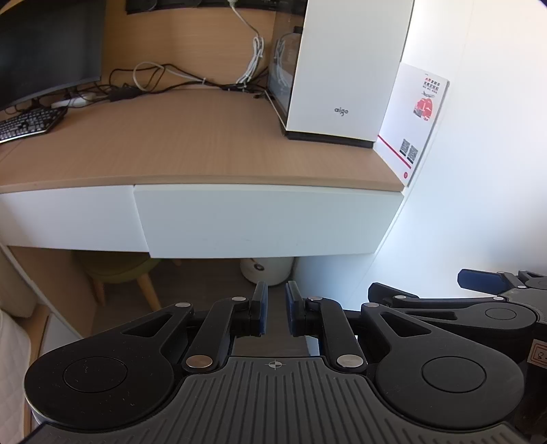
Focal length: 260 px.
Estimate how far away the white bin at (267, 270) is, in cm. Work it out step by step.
Actual size ≈ 22.6 cm
Edges: (241, 273), (291, 271)
Size in pixels = √((291 - 241)² + (273 - 271)²) = 50 px
Distance from the camera = focal length × actual size / size in pixels = 260 × 22.6 / 50 = 117.5 cm
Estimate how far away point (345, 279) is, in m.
0.690
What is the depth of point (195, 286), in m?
1.089
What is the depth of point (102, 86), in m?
0.636
